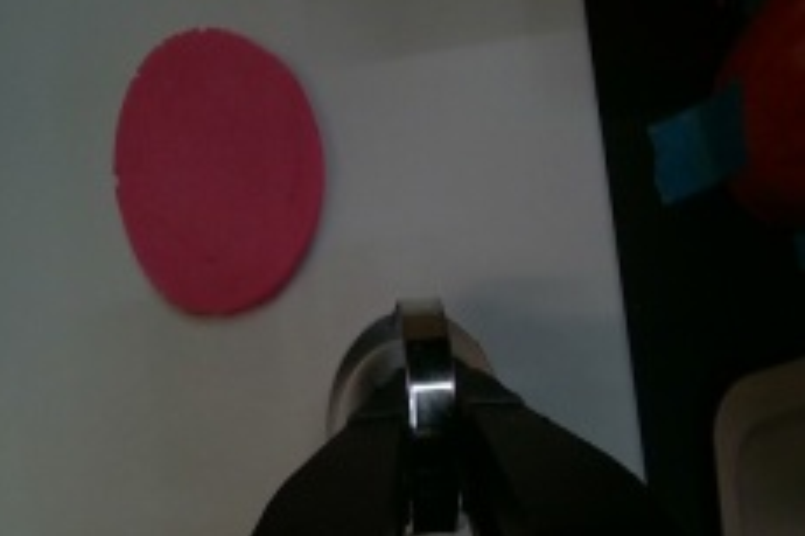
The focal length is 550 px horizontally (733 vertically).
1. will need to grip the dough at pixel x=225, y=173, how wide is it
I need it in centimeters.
My estimate is 8.1cm.
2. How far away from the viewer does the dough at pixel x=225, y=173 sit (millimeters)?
Looks like 206mm.
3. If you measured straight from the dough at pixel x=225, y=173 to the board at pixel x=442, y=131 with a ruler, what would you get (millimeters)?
roughly 84mm
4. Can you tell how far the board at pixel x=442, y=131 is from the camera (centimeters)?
The camera is 21.3cm from the board at pixel x=442, y=131.
